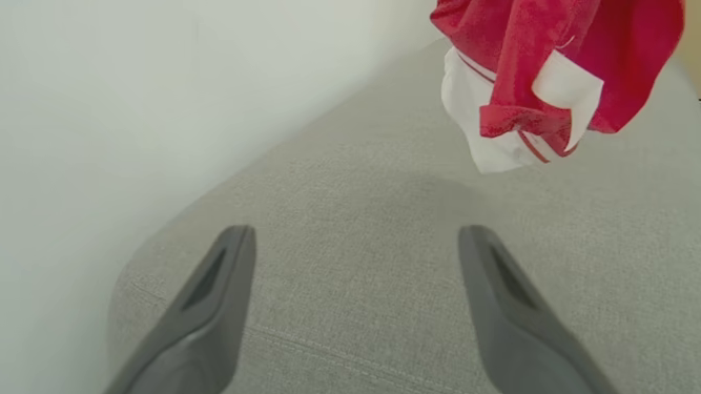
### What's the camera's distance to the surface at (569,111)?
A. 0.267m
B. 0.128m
A. 0.267m

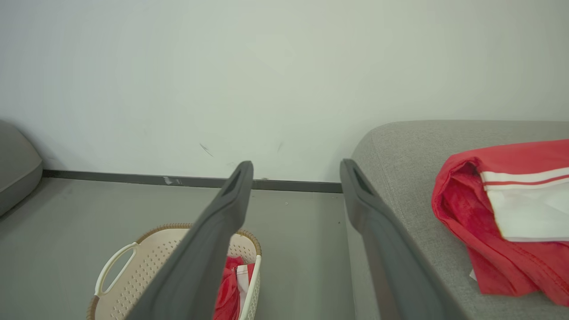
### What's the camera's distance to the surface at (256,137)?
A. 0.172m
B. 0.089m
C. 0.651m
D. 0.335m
C. 0.651m

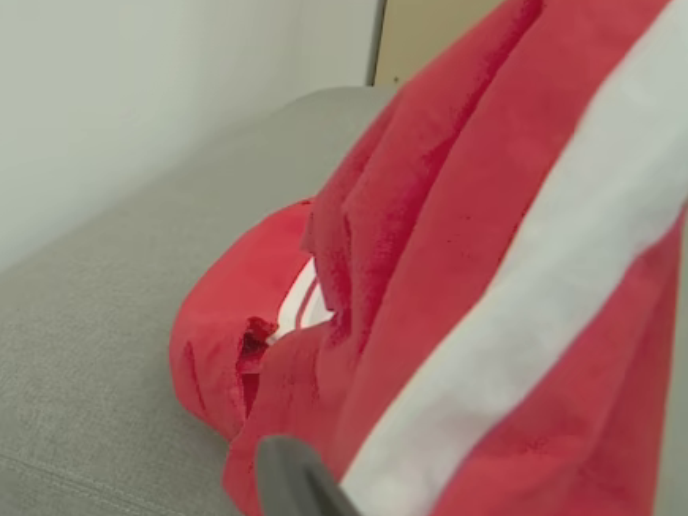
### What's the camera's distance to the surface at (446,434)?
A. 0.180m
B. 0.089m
A. 0.180m

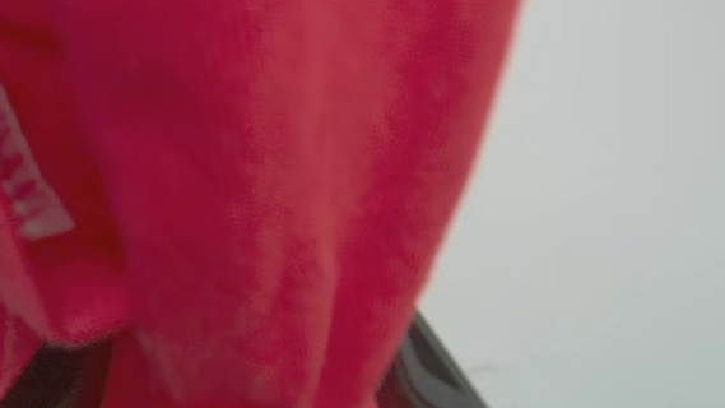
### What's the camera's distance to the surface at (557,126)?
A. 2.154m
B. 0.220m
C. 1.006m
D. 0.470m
D. 0.470m

